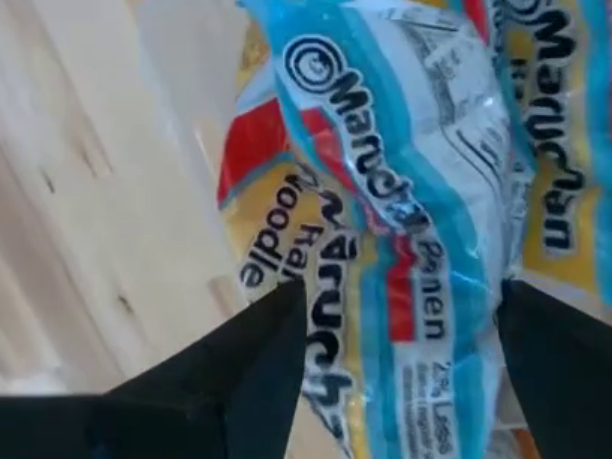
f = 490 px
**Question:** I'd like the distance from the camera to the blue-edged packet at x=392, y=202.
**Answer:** It's about 10.1 centimeters away.

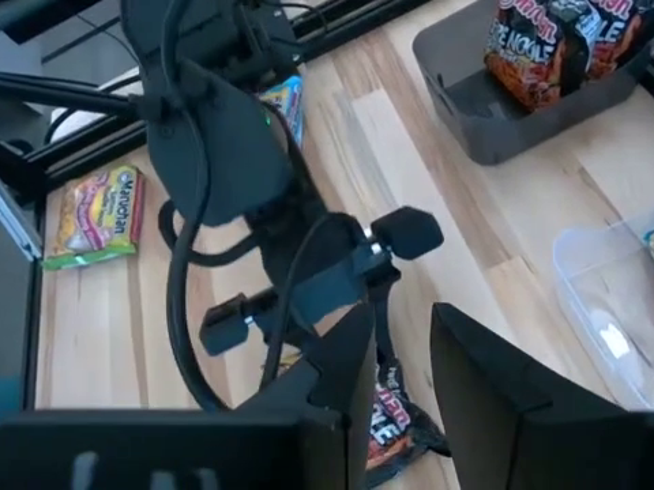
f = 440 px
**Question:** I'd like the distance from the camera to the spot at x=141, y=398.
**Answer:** It's about 46.2 centimeters away.

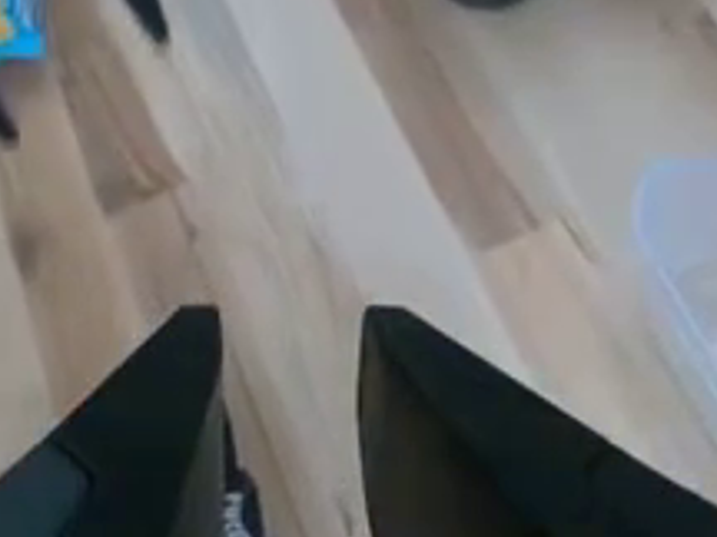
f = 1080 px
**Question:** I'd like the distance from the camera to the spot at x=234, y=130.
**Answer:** It's about 46.7 centimeters away.

